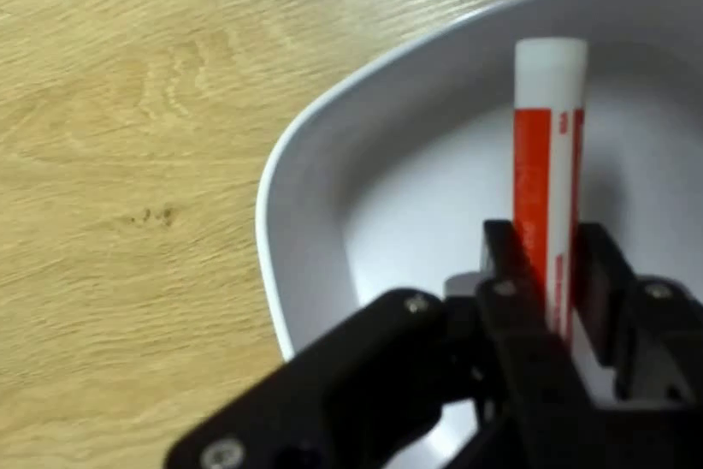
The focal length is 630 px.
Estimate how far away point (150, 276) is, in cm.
28.3
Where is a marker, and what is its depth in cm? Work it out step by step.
Location: (552, 57)
Endpoints: (514, 190), (576, 191)
Span in the image = sqrt((576 - 514)^2 + (191 - 190)^2) = 62 px
Physical span ≈ 1.6 cm
Distance from the camera = focal length * physical span / span in the image = 630 * 1.6 / 62 = 16.3 cm
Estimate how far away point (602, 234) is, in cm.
15.9
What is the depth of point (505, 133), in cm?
24.4
